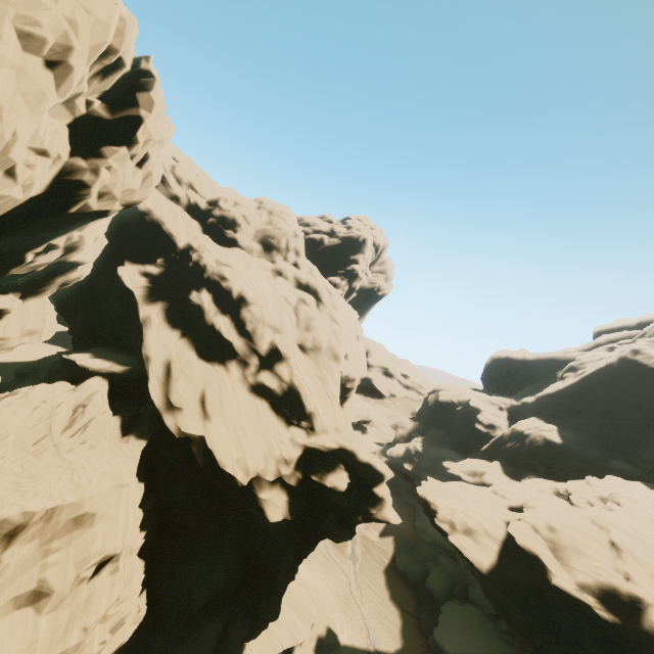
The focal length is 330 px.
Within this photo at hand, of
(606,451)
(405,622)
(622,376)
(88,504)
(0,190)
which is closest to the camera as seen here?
(0,190)

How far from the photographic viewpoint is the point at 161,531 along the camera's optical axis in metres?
20.8

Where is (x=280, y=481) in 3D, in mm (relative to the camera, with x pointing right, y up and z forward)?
(-3366, -11207, 23672)

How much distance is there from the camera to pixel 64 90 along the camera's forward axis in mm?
13234

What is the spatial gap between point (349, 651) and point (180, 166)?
5628cm

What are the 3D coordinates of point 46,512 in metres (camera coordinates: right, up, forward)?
(-10.84, -7.17, 12.63)

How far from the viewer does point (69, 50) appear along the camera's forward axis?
12.2 m

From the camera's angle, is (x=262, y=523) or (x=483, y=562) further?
(x=483, y=562)

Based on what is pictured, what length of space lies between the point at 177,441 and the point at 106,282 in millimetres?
18336

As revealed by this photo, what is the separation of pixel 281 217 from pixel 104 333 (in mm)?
24473

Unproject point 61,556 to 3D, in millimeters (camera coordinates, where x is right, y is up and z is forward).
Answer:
(-11245, -9729, 13867)

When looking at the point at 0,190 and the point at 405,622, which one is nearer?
the point at 0,190

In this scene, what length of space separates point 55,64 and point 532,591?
44.7 metres

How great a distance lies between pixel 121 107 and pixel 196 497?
77.6 feet

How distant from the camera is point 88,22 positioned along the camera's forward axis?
41.8 feet

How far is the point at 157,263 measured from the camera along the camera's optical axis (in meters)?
31.3

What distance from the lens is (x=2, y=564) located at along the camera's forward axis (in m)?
11.7

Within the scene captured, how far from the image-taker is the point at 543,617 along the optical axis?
26.6m

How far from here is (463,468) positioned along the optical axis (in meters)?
51.5

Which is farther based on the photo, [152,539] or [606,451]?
[606,451]

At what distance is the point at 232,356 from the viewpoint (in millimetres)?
27578

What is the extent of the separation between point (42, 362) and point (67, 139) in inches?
1274

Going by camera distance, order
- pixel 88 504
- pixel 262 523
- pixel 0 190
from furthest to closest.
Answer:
pixel 262 523
pixel 88 504
pixel 0 190
